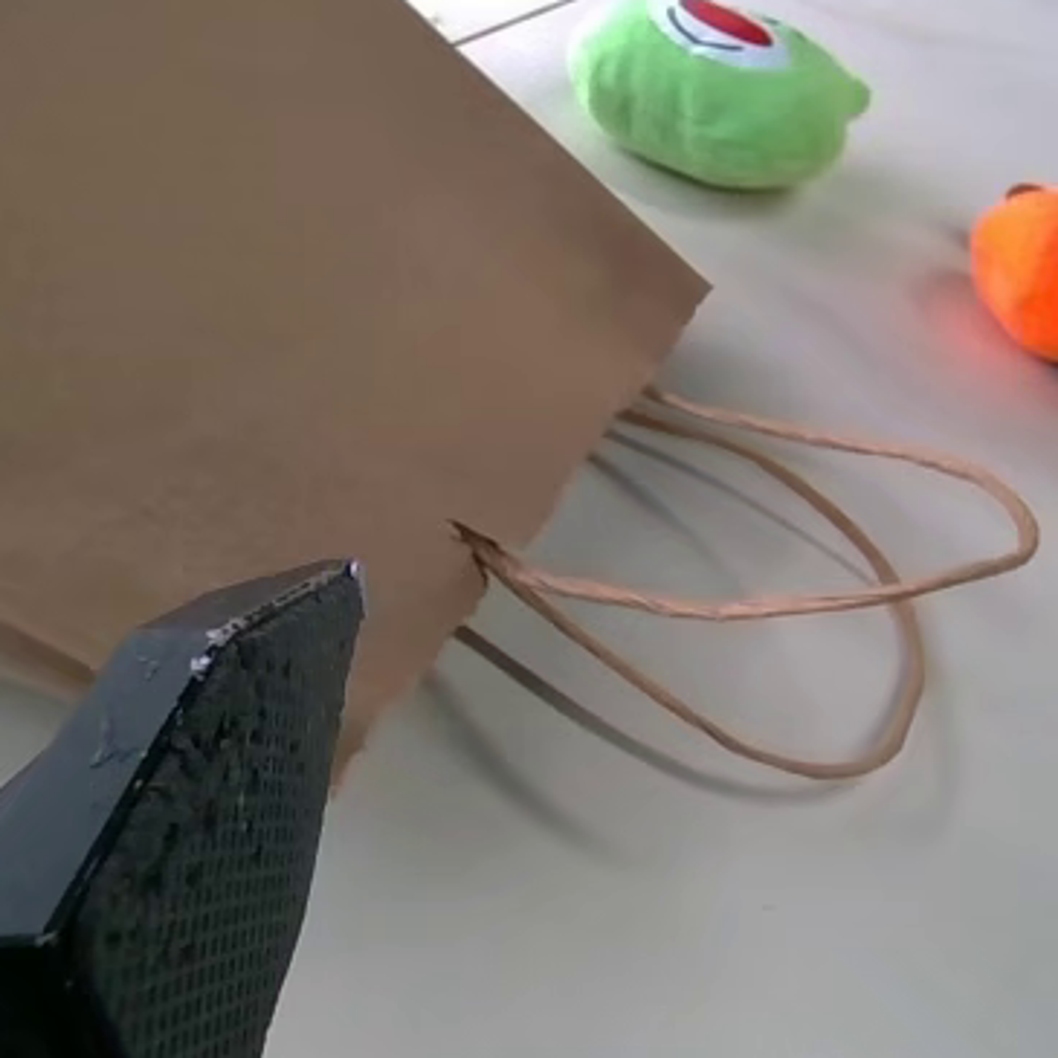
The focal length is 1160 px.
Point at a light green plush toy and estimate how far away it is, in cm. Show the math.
Location: (720, 94)
Endpoints: (579, 37), (843, 143)
Span in the image = sqrt((843 - 579)^2 + (143 - 37)^2) = 284 px
True span: about 9.3 cm
Distance = focal length * true span / span in the image = 1160 * 9.3 / 284 = 38.0 cm
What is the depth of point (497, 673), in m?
0.218
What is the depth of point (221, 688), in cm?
7.3
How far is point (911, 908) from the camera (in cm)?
20.6
